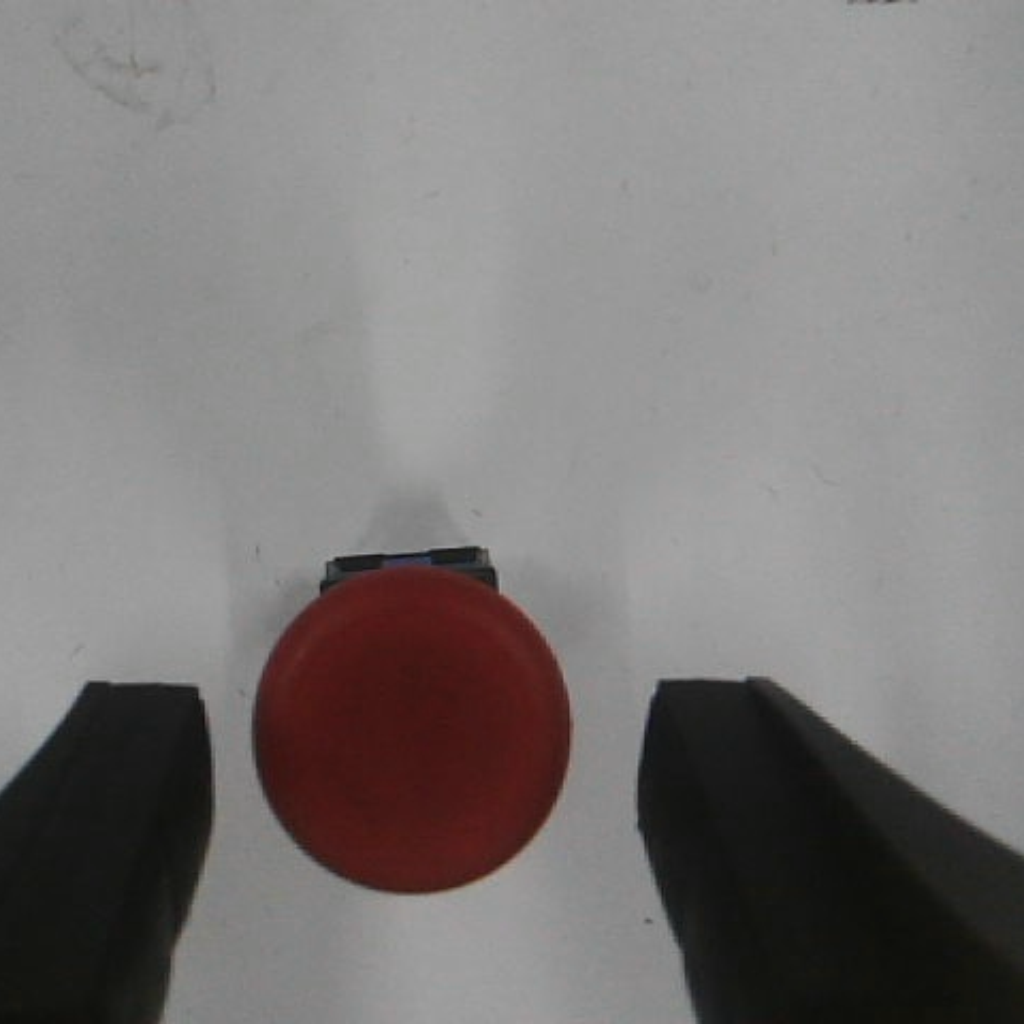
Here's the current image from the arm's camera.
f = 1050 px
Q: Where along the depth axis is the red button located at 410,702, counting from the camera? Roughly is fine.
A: 13 centimetres
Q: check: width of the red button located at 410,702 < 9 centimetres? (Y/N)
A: Y
